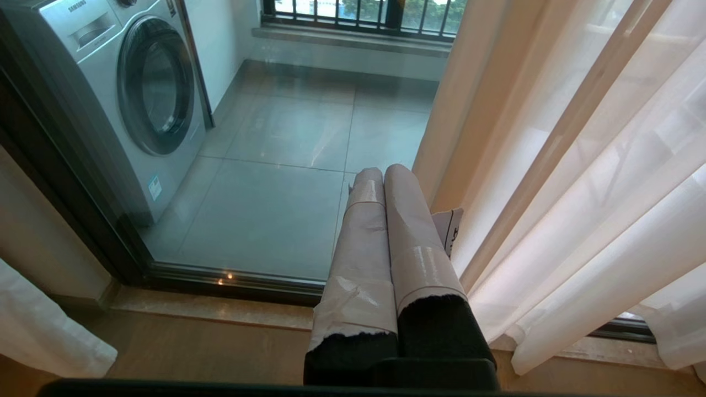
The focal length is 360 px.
- depth of the spot at pixel [117, 366]: 103.6 centimetres
- the spot at pixel [636, 336] to the spot at pixel [646, 339] dist: 3.1 centimetres
- the spot at pixel [666, 306] depth (from camera): 112.0 centimetres
